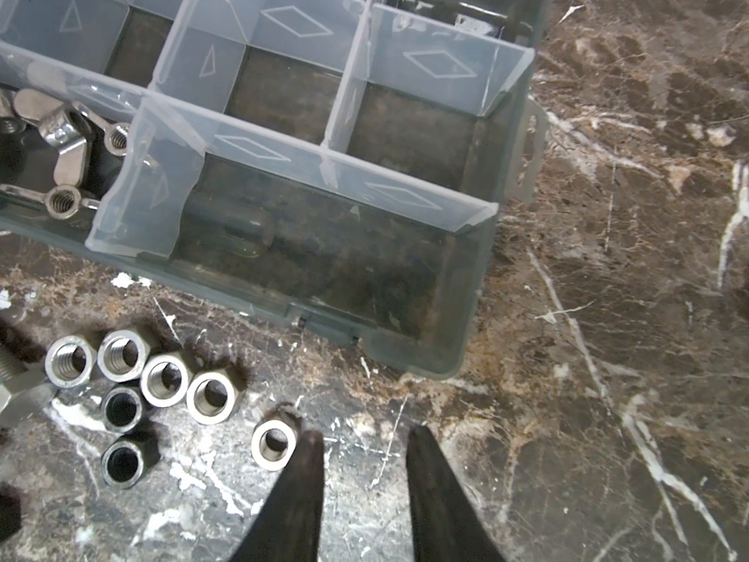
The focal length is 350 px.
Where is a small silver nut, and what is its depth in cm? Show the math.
Pixel: (216, 388)
Opposite edges: (187, 402), (243, 391)
Size in pixels = √((243 - 187)² + (402 - 391)²) = 57 px
True size ≈ 2.7 cm
Distance = focal length × true size / size in pixels = 350 × 2.7 / 57 = 16.6 cm
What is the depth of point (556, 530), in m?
0.175
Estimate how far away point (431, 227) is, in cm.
19.2
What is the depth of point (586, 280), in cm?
19.1
